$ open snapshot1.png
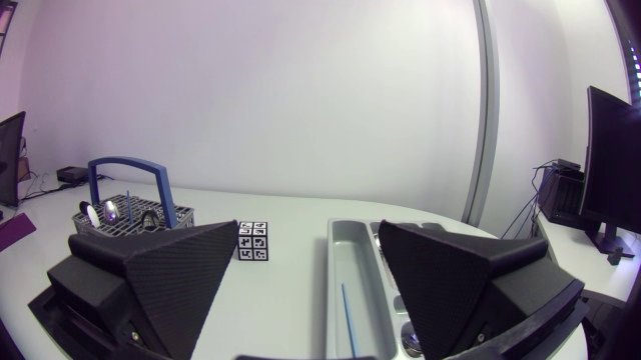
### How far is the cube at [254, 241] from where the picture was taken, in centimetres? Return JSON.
{"value_cm": 40.8}

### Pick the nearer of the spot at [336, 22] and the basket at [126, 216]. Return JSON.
{"value": "basket at [126, 216]"}

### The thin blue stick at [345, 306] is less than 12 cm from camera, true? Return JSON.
{"value": false}

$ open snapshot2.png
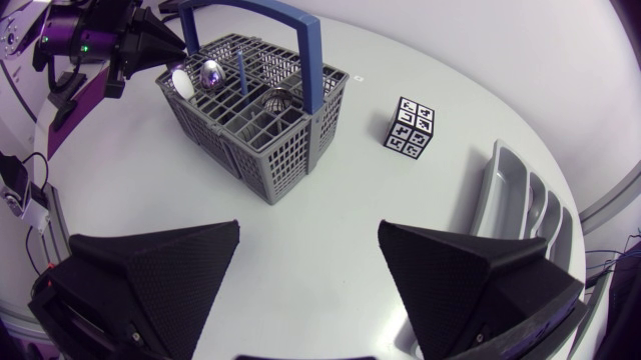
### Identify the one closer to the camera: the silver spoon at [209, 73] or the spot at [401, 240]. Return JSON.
{"value": "spot at [401, 240]"}

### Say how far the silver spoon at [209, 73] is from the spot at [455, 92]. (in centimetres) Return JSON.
{"value_cm": 51.3}

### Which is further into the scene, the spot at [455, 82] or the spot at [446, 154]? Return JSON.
{"value": "spot at [455, 82]"}

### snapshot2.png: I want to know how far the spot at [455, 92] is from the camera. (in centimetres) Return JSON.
{"value_cm": 44.2}

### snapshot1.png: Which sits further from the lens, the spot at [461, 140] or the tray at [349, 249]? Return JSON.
{"value": "spot at [461, 140]"}

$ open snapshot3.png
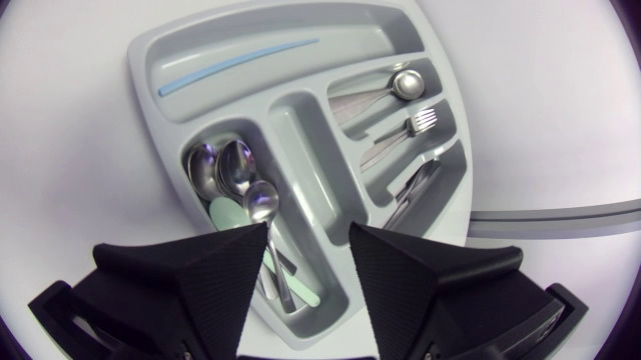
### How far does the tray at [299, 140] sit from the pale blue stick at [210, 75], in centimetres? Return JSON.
{"value_cm": 9.6}

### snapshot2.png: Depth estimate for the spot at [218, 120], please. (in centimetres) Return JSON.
{"value_cm": 20.1}

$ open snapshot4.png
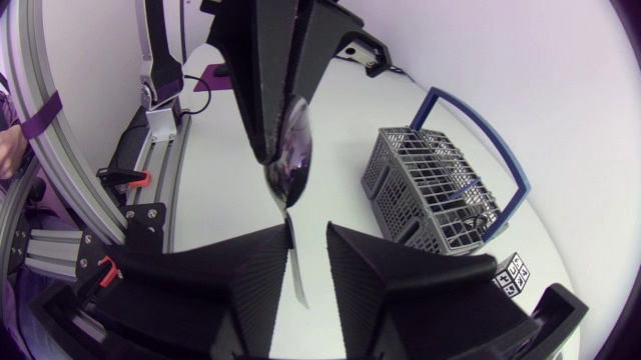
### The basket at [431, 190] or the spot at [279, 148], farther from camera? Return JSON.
{"value": "basket at [431, 190]"}

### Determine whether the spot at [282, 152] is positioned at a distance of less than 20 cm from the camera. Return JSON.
{"value": true}

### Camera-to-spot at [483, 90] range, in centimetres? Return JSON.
{"value_cm": 58.8}

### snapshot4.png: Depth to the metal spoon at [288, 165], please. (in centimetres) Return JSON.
{"value_cm": 8.4}

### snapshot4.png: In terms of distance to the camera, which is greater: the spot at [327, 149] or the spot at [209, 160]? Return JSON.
{"value": "spot at [327, 149]"}

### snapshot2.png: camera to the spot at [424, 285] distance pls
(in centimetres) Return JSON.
{"value_cm": 6.3}

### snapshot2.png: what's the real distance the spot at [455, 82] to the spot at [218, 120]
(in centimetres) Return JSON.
{"value_cm": 55.4}

